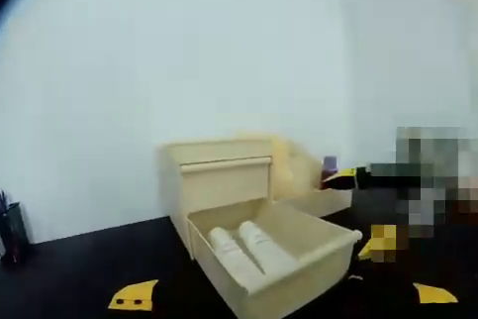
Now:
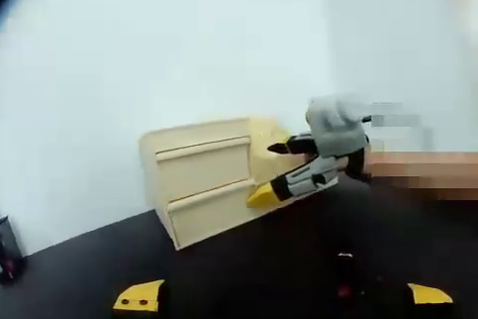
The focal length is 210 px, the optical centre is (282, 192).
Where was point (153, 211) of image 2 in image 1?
[168, 218]
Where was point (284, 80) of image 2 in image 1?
[303, 100]
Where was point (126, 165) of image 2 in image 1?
[144, 170]
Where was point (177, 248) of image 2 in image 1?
[192, 257]
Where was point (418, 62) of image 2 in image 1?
[433, 89]
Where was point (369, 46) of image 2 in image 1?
[387, 70]
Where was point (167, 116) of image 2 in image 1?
[188, 126]
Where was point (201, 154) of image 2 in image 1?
[224, 169]
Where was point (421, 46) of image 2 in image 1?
[437, 72]
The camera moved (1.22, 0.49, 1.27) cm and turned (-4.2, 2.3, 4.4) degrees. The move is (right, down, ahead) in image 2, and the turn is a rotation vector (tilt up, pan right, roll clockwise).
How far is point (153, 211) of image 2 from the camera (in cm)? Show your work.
Match in image 1: (168, 218)
Lens distortion: too large to triangulate
Depth ≈ 37.2 cm
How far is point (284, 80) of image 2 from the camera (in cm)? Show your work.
Match in image 1: (303, 100)
Lens distortion: too large to triangulate
Depth ≈ 57.3 cm
